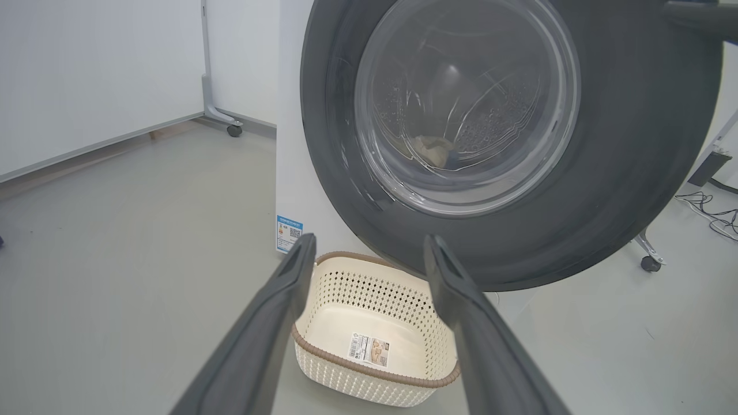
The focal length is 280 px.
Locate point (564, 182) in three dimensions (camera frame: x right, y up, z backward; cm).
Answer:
(27.9, 2.7, -39.0)

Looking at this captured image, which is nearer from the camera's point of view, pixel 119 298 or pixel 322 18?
pixel 322 18

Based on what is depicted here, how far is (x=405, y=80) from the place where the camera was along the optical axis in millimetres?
452

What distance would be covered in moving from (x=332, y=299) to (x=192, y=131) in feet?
3.562

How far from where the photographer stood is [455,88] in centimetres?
43.8

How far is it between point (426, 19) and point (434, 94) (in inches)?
4.19

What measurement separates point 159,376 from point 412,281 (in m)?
0.465

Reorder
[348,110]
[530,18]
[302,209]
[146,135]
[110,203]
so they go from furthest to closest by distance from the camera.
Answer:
[146,135] > [110,203] > [302,209] > [348,110] > [530,18]

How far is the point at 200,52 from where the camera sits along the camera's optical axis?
1063mm

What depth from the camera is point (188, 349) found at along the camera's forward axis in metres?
0.493

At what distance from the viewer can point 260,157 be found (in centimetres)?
113.4

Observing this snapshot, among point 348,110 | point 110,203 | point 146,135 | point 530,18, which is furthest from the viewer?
point 146,135

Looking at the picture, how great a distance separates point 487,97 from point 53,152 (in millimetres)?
1109

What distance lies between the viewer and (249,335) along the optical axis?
67 millimetres

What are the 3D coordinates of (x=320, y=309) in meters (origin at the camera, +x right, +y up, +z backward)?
(-0.097, -0.228, -0.593)

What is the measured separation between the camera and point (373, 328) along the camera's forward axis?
1.935 ft

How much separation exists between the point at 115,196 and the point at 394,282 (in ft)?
2.723

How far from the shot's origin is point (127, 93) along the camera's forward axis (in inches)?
34.18

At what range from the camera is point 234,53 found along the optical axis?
3.524ft

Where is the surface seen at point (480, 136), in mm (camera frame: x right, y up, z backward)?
(185, 107, -456)

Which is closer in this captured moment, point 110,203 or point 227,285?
point 227,285

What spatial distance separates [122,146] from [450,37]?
4.009 ft

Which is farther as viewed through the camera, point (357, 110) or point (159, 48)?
point (159, 48)
